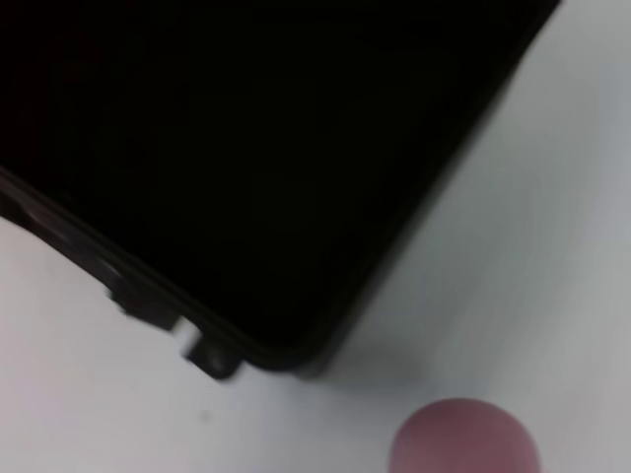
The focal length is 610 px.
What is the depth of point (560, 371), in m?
0.290
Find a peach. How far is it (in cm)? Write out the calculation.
Position in the image: (462, 442)
Opposite edges: (395, 435), (529, 435)
Size in pixels = 529 - 395 = 134 px
Physical size ≈ 6.1 cm
Distance from the camera = focal length * physical size / size in pixels = 610 * 6.1 / 134 = 27.8 cm
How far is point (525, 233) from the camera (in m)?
0.306
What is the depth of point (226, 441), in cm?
29.1
